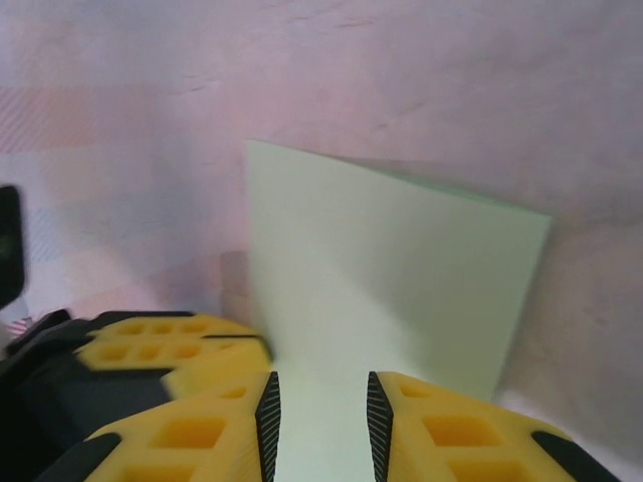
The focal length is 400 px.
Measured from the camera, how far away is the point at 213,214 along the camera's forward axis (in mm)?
157

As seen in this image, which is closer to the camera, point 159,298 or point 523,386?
point 523,386

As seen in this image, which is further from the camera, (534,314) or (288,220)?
(288,220)

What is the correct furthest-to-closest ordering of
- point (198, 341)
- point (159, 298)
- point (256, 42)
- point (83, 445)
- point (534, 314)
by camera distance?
point (159, 298)
point (198, 341)
point (256, 42)
point (534, 314)
point (83, 445)

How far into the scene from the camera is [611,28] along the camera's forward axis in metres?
0.062

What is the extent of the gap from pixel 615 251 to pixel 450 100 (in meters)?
0.042

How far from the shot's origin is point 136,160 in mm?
192

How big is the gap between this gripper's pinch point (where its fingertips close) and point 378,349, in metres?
0.029

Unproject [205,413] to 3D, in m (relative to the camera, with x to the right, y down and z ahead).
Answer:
(-0.020, 0.030, 0.070)

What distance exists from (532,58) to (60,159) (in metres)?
0.299

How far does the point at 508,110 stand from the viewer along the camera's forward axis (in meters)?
0.075

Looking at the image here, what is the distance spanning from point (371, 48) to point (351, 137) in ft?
0.069

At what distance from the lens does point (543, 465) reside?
5.4 centimetres

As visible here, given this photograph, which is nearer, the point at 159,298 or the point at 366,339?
the point at 366,339

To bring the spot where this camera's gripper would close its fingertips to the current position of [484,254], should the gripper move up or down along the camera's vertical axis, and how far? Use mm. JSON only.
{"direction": "up", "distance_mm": 32}

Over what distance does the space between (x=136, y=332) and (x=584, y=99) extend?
15.9cm

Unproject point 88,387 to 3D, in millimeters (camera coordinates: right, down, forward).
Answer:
(-70, 45, 121)

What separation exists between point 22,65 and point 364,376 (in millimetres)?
314

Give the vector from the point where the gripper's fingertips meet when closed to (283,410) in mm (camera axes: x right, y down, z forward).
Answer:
(-15, 34, 70)

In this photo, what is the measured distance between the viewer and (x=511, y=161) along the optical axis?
77 millimetres

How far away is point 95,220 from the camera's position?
259 mm

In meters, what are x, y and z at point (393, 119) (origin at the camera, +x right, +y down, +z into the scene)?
(0.018, -0.029, 0.092)

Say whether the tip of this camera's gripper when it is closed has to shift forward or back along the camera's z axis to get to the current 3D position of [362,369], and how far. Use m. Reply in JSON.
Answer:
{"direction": "forward", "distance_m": 0.031}

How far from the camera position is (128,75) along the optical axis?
17.4cm

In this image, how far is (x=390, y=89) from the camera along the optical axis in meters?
0.091

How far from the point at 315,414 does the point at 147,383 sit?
0.062 metres

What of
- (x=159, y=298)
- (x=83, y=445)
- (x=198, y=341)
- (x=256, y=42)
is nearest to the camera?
(x=83, y=445)
